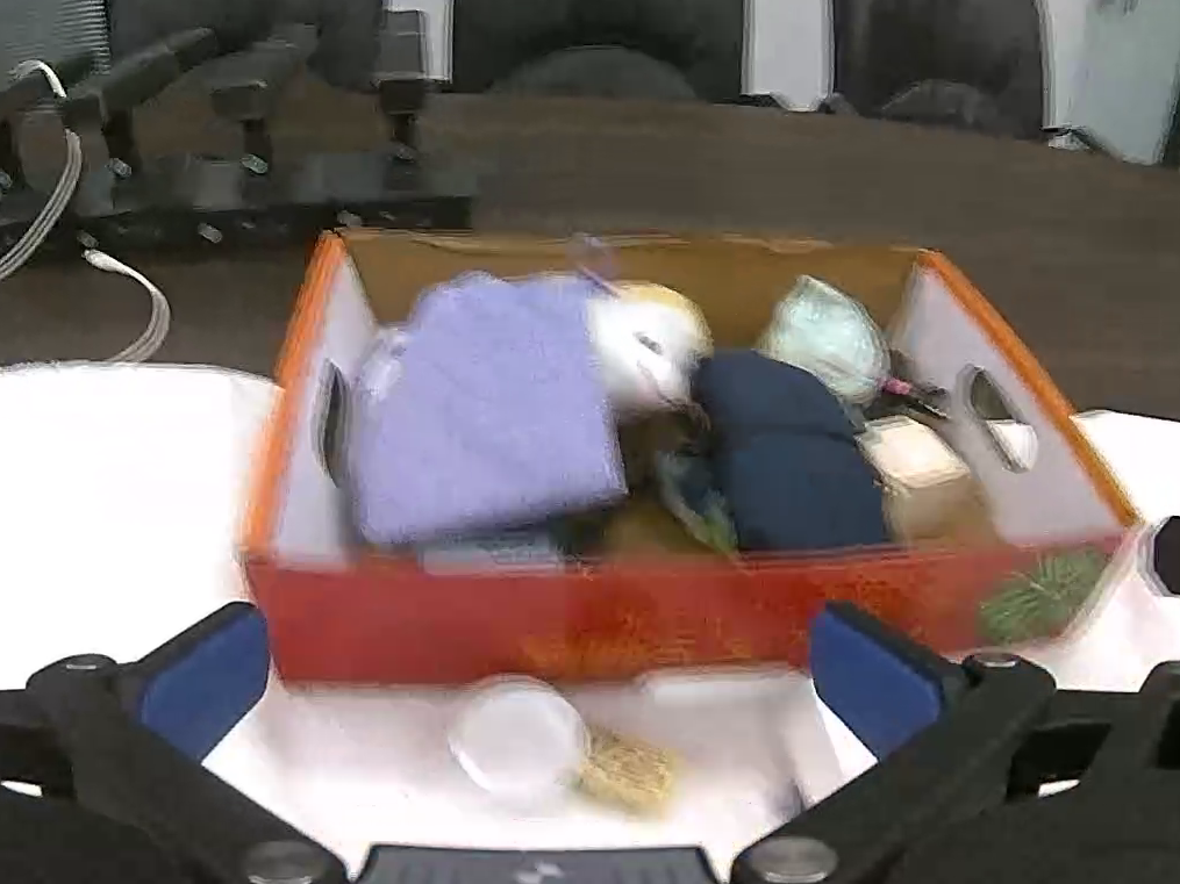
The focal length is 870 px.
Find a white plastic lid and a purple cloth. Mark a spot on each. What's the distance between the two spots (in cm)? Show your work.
White plastic lid: pixel (517, 739), depth ≈ 27.3 cm
Purple cloth: pixel (478, 414), depth ≈ 32.0 cm
Difference in the image plane ≈ 10.9 cm
Depth difference = 32.0 − 27.3 = 4.7 cm
Distance = √(difference in the image plane² + depth difference²) = √(10.9² + 4.7²) = 11.9 cm
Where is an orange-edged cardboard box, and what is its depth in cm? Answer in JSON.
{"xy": [349, 612], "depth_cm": 25.9}
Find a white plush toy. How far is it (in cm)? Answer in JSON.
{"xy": [652, 340], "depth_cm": 33.9}
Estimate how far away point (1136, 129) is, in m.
2.703
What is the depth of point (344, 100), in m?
0.856
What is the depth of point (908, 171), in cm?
76.6
